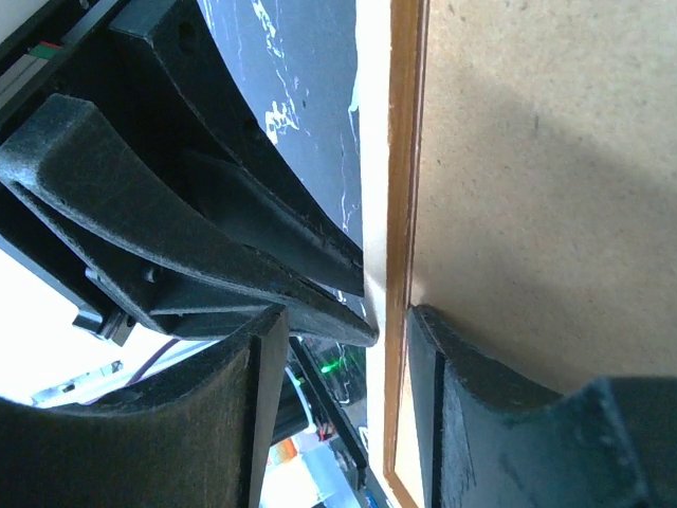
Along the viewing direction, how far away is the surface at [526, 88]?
80 mm
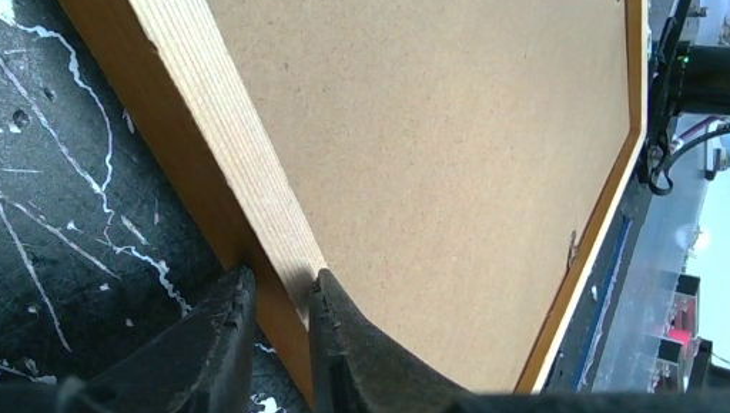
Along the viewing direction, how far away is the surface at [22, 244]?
104 mm
